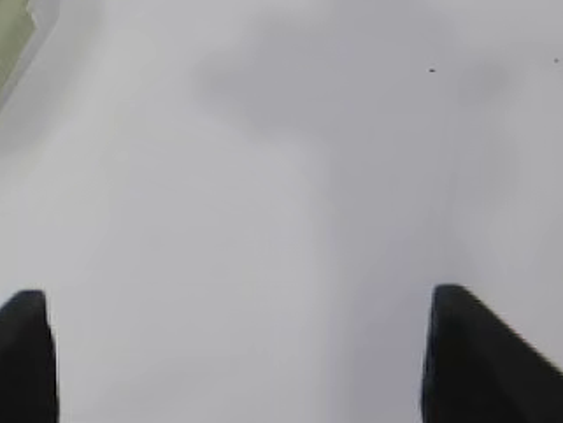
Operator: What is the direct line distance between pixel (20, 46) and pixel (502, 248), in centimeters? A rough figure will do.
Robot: 29 cm
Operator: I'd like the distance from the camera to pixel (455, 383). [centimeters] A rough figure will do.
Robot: 11 cm
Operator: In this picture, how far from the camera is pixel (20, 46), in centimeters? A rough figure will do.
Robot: 47 cm
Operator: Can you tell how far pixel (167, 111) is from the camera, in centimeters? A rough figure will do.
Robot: 50 cm
